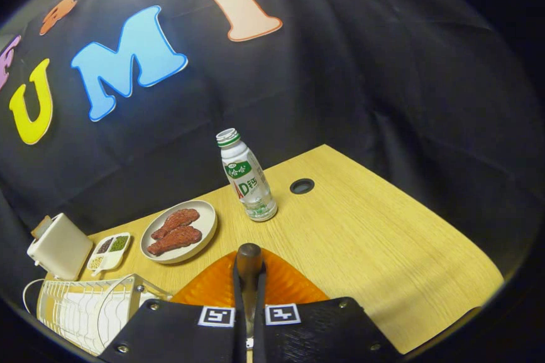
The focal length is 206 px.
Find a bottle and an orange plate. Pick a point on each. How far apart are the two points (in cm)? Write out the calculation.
Bottle: pixel (247, 175), depth ≈ 33.1 cm
Orange plate: pixel (282, 285), depth ≈ 9.4 cm
Gap across the image ≈ 6.6 cm
Depth gap = 33.1 - 9.4 = 23.7 cm
Straight-line distance = sqrt(gap across the image^2 + depth gap^2) = sqrt(6.6^2 + 23.7^2) = 24.6 cm
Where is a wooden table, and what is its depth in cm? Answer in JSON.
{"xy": [377, 238], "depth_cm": 23.7}
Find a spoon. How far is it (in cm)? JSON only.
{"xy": [249, 260], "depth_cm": 10.4}
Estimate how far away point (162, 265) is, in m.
0.344
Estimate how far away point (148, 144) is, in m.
0.525
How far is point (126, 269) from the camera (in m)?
0.353
